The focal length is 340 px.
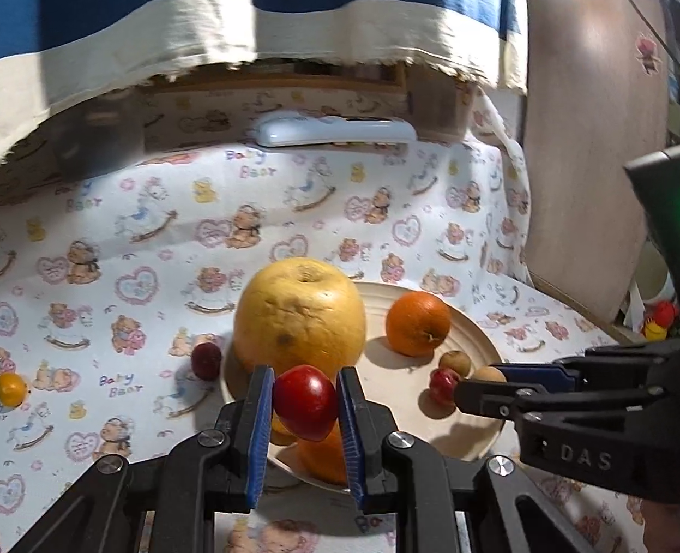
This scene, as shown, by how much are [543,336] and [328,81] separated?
1.271 ft

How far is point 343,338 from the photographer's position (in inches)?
7.50

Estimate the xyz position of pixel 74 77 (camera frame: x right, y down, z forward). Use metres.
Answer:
(-0.151, -0.122, 0.124)

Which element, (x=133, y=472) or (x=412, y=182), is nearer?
(x=133, y=472)

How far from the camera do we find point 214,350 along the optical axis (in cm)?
22.2

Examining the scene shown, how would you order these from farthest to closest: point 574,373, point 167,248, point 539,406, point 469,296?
point 469,296 > point 167,248 > point 574,373 > point 539,406

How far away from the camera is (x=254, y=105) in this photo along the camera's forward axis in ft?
1.070

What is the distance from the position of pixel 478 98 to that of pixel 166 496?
0.485 meters

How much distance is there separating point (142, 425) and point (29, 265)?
146 mm

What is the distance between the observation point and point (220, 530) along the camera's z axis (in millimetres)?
129

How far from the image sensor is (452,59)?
211mm

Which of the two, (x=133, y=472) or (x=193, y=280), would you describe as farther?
(x=193, y=280)

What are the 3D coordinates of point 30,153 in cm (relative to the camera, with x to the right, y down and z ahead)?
(-30.0, -12.9, 20.7)

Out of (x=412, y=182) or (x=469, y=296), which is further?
(x=469, y=296)

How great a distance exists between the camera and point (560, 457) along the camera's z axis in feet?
0.251

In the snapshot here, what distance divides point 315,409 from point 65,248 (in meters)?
0.210

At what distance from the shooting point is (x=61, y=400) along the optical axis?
0.177m

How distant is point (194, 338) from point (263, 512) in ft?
0.521

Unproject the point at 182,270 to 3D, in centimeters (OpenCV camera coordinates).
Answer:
(-12.3, -0.6, 24.2)

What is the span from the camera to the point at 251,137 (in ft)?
0.918

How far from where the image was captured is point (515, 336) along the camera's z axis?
30.0cm

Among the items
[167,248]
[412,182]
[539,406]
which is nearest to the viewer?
[539,406]

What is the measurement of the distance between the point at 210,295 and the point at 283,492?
0.557 ft
